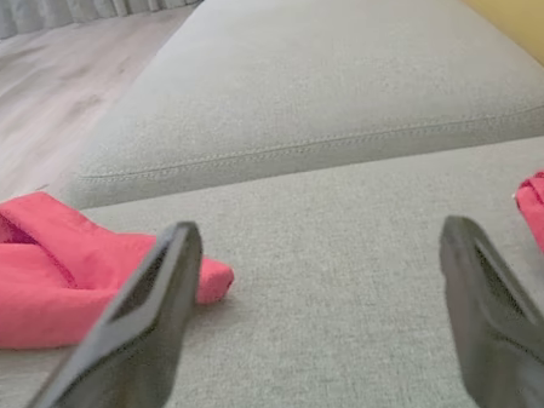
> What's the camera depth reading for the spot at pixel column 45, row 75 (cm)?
258.7 cm
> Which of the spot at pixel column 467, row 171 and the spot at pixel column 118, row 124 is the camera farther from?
the spot at pixel column 118, row 124
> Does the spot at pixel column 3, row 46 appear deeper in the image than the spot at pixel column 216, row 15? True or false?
true
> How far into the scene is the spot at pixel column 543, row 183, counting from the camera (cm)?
27.4 cm
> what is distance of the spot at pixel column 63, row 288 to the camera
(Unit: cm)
30.0 cm
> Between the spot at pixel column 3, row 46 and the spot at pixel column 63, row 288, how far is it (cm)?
350.0 cm
